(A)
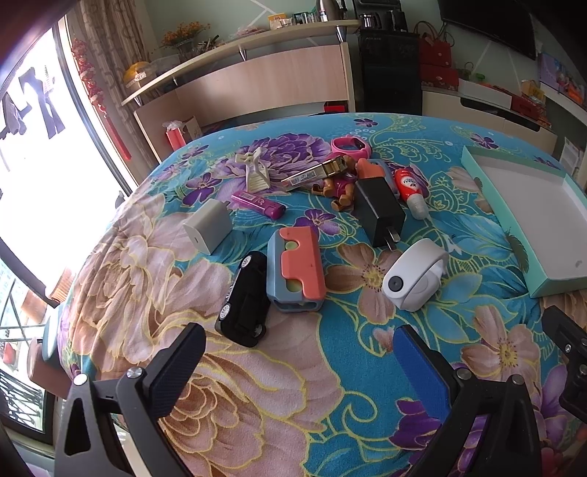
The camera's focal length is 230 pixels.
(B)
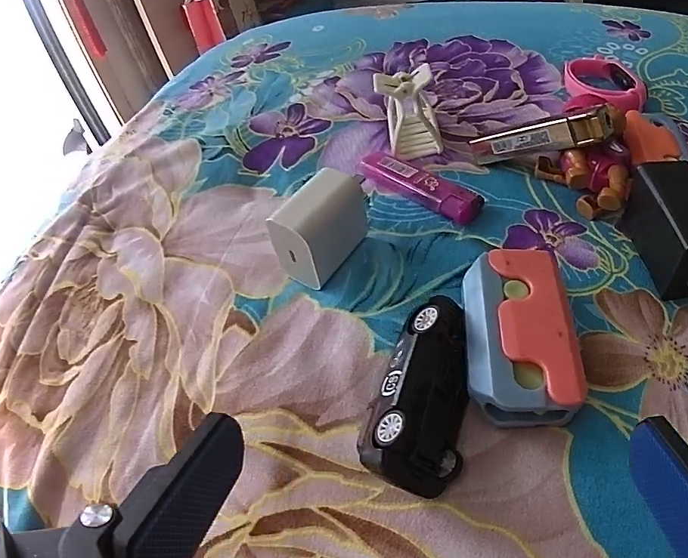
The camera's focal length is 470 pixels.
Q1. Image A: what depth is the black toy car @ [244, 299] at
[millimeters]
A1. 152mm

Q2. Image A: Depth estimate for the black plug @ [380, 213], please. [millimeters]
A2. 165mm

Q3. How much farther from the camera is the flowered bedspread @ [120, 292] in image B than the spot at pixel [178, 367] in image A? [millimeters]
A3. 187mm

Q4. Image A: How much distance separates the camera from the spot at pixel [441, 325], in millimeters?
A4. 134mm

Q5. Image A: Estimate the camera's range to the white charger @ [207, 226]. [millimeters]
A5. 203mm

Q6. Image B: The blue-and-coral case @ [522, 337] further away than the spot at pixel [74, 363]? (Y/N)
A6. N

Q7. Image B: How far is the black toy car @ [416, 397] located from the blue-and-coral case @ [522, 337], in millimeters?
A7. 44mm

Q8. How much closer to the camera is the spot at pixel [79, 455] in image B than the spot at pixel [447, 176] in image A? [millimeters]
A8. 34mm

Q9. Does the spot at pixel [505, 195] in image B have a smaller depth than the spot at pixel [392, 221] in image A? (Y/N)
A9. N

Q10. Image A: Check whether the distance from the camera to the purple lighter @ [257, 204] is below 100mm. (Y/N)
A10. N

